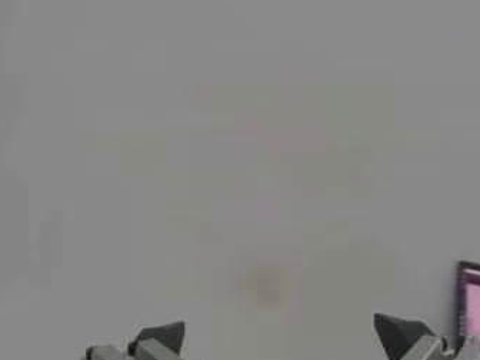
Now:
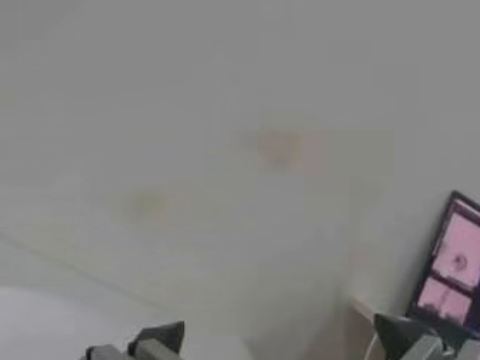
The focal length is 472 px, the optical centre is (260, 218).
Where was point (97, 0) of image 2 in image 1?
[47, 197]
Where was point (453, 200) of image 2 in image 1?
[462, 271]
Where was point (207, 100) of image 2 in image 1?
[178, 256]
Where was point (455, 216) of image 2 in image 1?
[470, 287]
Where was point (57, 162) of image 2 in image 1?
out of view
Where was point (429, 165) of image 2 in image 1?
[424, 244]
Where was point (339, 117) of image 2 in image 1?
[315, 229]
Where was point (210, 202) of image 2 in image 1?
[209, 356]
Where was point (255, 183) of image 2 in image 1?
[249, 322]
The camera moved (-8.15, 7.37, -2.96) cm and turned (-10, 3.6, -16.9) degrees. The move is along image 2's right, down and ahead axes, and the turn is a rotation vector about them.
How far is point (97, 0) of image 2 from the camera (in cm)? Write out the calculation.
In image 1: (47, 197)
Lens distortion: small
Corrected for the turn = (47, 197) rotated by (10, -3.6, 16.9) degrees = (31, 42)
Shift in x = 31 - 97 = -66 px
Pixels from centre = 31 - 260 = -229 px
Depth = (focal length * move right - pixels from centre * move ahead) / shift = (472 * (-8.15) - (-229) * (-2.96)) / (-66) = (-3846.8 - 677.84) / (-66) = -4524.64 / (-66) = 68.6 cm
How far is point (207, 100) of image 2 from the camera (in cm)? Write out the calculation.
In image 1: (178, 256)
Lens distortion: small
Corrected for the turn = (178, 256) rotated by (10, -3.6, 16.9) degrees = (151, 144)
Shift in x = 151 - 207 = -56 px
Pixels from centre = 151 - 260 = -109 px
Depth = (focal length * move right - pixels from centre * move ahead) / shift = (472 * (-8.15) - (-109) * (-2.96)) / (-56) = (-3846.8 - 322.64) / (-56) = -4169.44 / (-56) = 74.5 cm
